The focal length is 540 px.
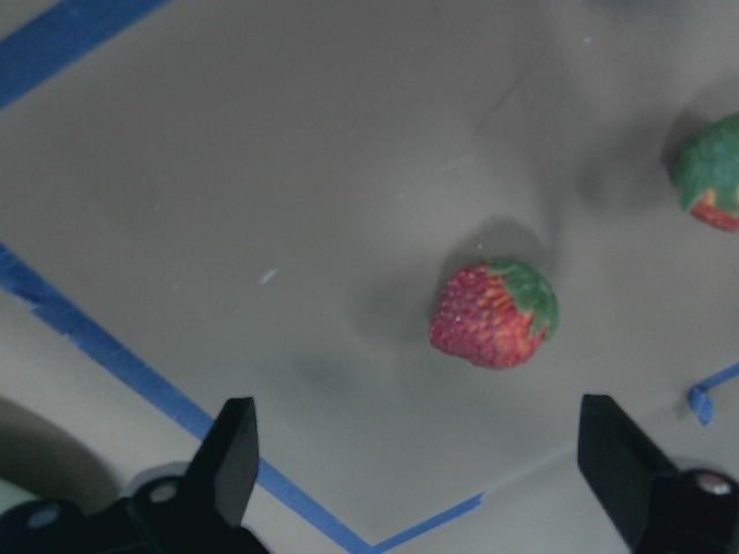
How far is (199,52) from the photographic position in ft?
0.370

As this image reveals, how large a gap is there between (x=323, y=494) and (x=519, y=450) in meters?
0.085

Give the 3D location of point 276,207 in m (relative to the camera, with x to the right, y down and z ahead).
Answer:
(-0.026, -0.017, 0.137)

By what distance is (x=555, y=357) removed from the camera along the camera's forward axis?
200 millimetres

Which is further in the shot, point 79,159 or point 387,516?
point 387,516

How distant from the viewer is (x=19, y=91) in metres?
0.109

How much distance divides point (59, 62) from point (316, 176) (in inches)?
2.30

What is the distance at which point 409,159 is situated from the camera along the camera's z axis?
0.454 ft

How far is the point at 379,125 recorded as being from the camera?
13.1cm

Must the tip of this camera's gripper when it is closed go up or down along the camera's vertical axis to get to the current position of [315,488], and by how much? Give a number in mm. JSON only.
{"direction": "down", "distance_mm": 45}

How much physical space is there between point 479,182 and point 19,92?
0.108 m

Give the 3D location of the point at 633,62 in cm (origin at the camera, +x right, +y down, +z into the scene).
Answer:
(6.5, -5.4, 13.8)

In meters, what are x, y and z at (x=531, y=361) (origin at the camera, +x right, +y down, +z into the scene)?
(0.056, 0.032, 0.198)

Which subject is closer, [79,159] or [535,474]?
[79,159]

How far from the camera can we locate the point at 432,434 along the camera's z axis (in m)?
0.210

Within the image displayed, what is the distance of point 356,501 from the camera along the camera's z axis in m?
0.224

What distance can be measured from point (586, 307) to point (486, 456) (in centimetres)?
8.1

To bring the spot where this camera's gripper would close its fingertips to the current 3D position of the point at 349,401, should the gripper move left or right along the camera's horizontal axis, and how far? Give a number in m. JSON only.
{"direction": "left", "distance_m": 0.022}

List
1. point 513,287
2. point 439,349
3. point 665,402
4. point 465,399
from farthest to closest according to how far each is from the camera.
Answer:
point 665,402
point 465,399
point 439,349
point 513,287

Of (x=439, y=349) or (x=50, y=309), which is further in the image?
(x=439, y=349)

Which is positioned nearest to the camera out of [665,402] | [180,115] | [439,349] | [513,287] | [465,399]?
[180,115]

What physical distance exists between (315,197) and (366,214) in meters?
0.015

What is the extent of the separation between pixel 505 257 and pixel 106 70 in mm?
116

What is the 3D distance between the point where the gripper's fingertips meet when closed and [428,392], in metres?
0.036

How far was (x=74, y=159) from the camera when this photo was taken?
0.119 m

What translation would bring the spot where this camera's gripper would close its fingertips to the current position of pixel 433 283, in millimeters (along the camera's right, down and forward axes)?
(5, -36, 6)

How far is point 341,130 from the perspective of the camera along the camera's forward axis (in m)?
0.130
